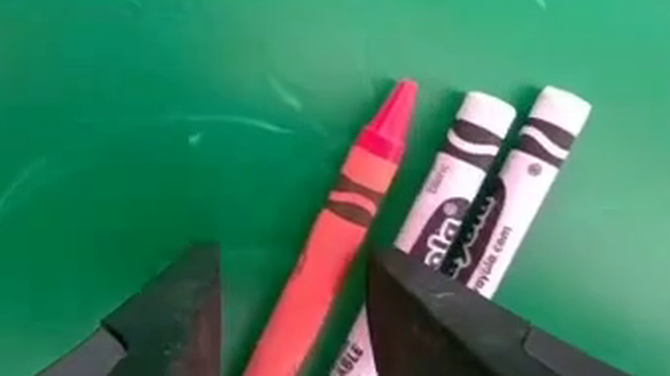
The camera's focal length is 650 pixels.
(1) How much up-down offset separates the red crayon seen at [313, 293] from the TCP's approach line in the tool frame in centimeters?
Solution: 0.4 down
